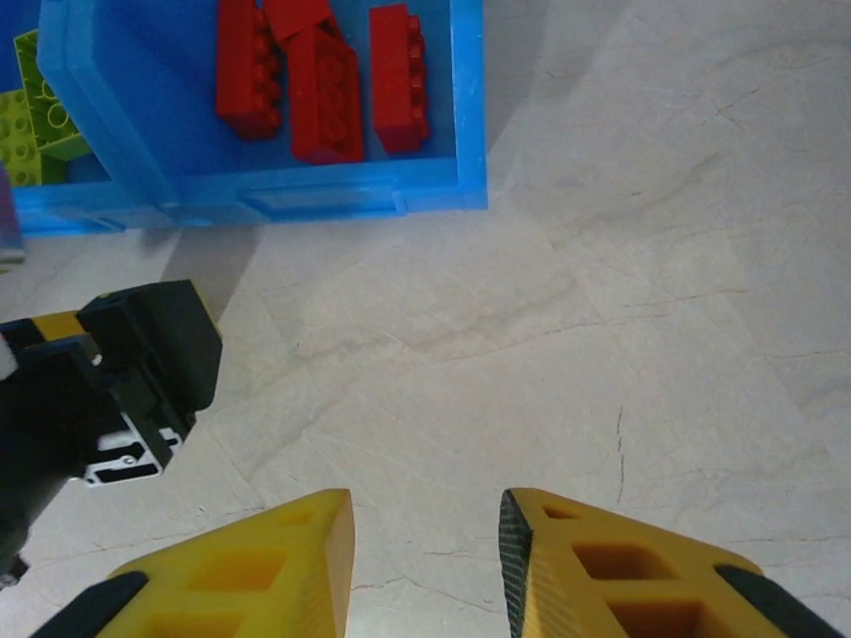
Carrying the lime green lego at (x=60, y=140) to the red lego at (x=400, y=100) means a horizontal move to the right in the frame.
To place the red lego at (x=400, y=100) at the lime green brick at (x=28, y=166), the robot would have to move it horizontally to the left in the image.
